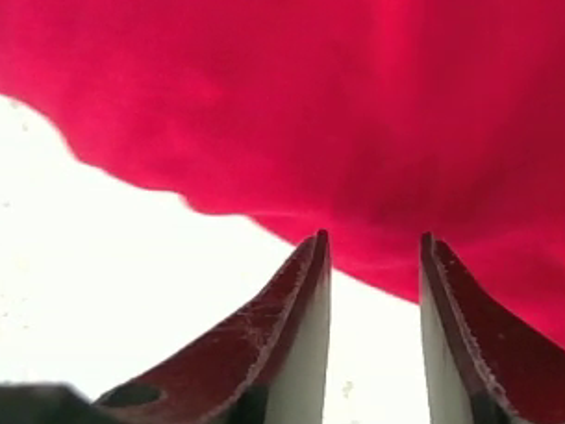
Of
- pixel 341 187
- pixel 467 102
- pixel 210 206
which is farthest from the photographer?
pixel 210 206

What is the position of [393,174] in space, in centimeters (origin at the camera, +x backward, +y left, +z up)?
(-18.3, -2.8, 0.9)

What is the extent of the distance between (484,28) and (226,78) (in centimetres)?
7.3

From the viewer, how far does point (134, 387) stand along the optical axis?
0.081m

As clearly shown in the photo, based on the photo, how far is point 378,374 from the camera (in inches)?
9.05

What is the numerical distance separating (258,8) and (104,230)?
0.135m

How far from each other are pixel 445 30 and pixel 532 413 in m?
0.112

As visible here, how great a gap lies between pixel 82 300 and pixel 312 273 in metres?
0.218

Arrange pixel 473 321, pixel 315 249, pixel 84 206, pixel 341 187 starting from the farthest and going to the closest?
pixel 84 206
pixel 341 187
pixel 315 249
pixel 473 321

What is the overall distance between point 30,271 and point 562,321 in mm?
247

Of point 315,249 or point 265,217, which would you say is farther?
point 265,217

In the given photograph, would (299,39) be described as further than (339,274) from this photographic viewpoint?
No

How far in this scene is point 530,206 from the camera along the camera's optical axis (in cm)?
16.4

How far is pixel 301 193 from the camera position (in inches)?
7.85

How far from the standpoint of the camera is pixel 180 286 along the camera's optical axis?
10.76 inches

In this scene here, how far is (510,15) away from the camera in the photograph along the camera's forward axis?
14.9 centimetres

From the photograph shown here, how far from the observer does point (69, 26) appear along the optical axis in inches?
8.22

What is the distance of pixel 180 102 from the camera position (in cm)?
20.5

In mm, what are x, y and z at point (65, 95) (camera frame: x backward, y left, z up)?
(-224, 64, 35)

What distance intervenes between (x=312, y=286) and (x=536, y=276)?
0.072m

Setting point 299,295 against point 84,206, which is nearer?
point 299,295

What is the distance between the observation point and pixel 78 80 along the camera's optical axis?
21.8 cm

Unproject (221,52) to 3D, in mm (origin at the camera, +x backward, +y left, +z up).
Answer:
(-193, 16, 42)
